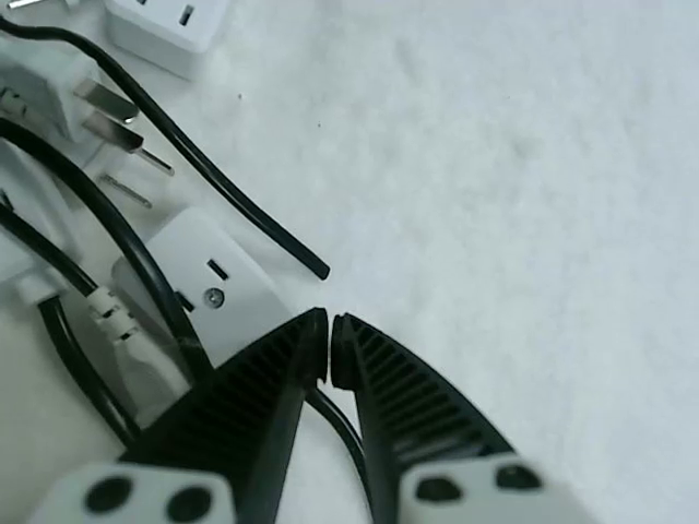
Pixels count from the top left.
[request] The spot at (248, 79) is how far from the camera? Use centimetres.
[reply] ~16.3 cm.
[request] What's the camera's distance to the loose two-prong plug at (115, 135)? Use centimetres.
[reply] ~13.6 cm.
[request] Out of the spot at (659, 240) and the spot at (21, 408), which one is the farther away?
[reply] The spot at (659, 240).
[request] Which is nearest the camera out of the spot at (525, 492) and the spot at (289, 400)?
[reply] The spot at (525, 492).
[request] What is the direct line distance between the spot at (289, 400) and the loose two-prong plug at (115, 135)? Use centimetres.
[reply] ~8.9 cm.
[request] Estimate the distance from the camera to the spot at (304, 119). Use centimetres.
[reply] ~16.4 cm.
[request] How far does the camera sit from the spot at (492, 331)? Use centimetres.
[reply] ~16.1 cm.
